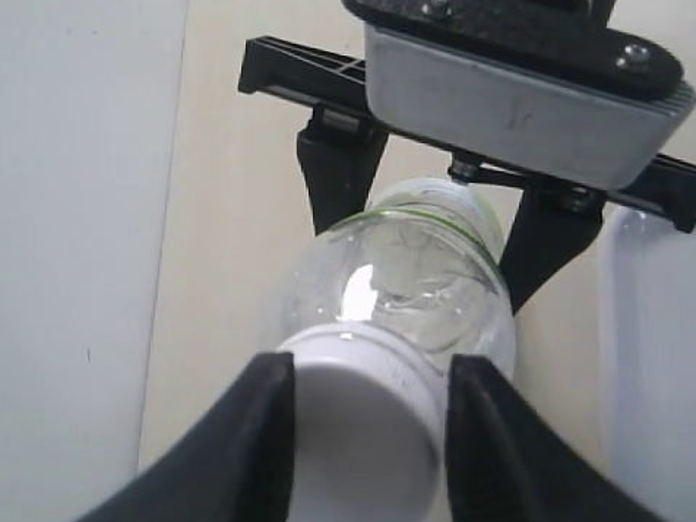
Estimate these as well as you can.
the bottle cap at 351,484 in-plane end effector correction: Left 4mm, down 4mm.
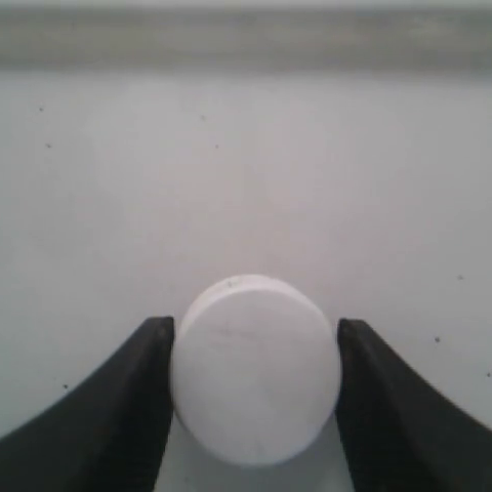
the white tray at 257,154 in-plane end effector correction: Left 1mm, up 40mm.
